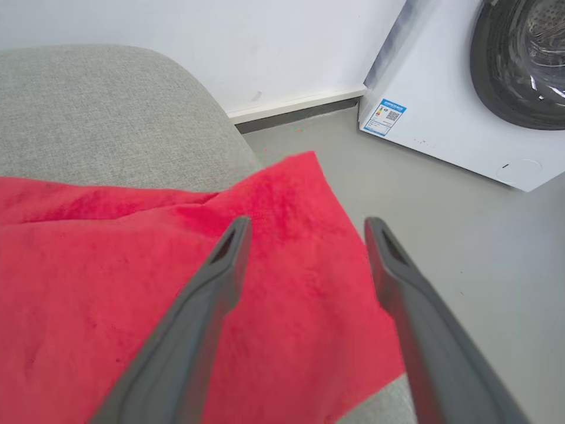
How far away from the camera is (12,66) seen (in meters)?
0.23

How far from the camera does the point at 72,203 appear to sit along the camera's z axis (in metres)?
0.16

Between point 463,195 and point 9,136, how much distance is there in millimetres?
958

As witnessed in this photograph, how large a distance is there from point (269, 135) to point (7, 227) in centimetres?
67.7

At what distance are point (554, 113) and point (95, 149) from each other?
88.7 centimetres

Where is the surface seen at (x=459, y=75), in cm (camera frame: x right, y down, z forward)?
(41.4, -32.1, 63.0)

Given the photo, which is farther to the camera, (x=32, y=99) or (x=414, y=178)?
(x=414, y=178)

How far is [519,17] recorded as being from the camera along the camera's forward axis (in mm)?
486

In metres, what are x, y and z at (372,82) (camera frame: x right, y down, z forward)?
(0.245, -0.353, 0.759)

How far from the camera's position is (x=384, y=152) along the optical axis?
0.85 metres

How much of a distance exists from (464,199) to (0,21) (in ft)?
3.30

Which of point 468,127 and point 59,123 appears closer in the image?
point 59,123

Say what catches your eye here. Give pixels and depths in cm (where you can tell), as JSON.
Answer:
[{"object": "white washing machine", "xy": [516, 89], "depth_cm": 58.7}, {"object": "grey floor", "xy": [516, 282]}, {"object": "garment", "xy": [103, 277], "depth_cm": 13.8}]

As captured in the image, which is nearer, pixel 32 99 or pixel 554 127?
pixel 32 99

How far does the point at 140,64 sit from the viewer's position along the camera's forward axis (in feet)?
0.93

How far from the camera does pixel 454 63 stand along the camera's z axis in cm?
61.2

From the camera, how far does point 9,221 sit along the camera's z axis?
0.456ft

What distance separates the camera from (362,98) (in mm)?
825
